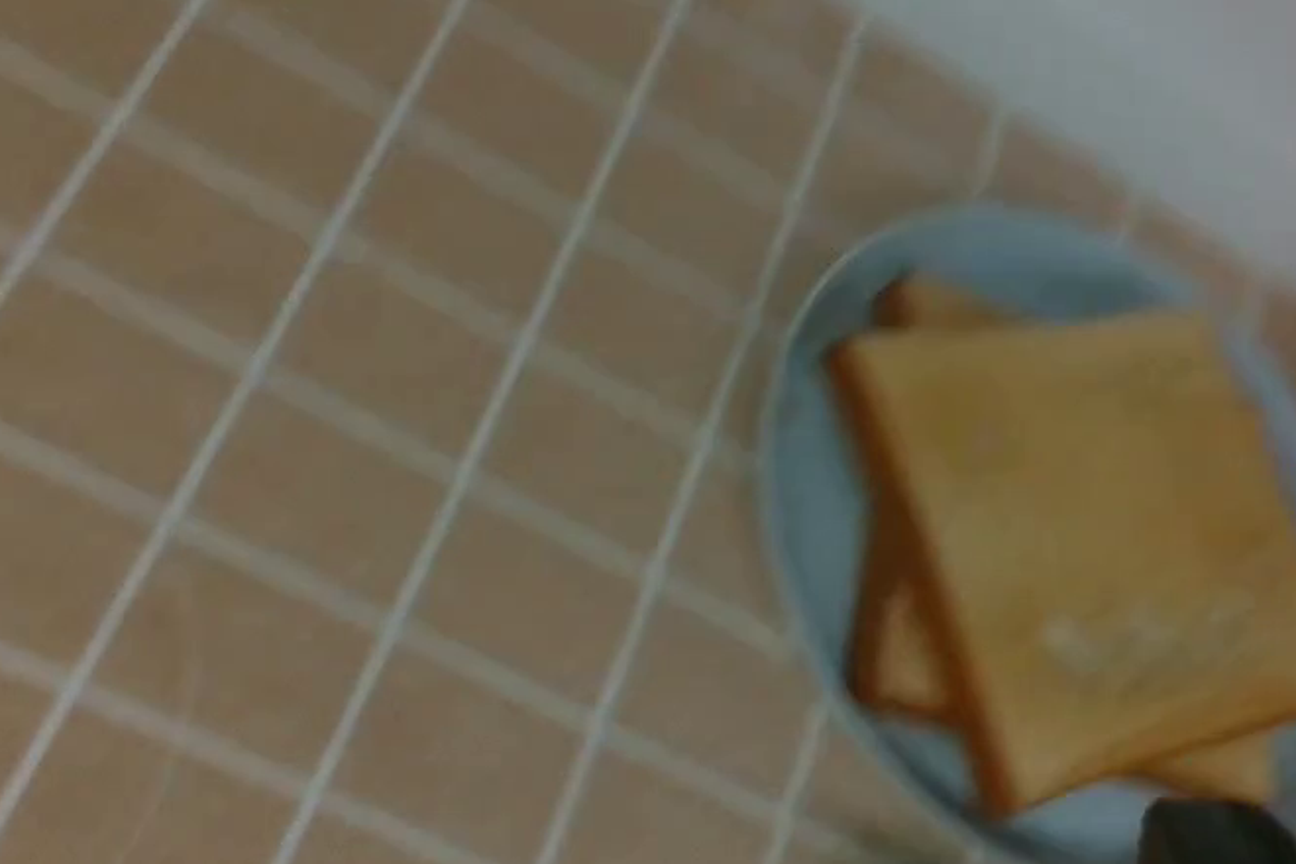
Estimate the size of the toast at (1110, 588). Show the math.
Real span ≈ 12.4 cm
Edge pixels: (1029, 326), (1162, 756)
Span in the image = √((1162 − 1029)² + (756 − 326)²) = 450 px
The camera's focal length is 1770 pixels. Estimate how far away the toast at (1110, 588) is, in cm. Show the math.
Depth = focal length × real span / span in the image = 1770 × 12.4 / 450 = 48.8 cm
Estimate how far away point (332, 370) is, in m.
0.40
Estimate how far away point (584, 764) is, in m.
0.40
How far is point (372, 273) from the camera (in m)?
0.42
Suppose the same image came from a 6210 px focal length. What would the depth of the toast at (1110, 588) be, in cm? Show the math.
Depth = focal length × real span / span in the image = 6210 × 12.4 / 450 = 171.1 cm
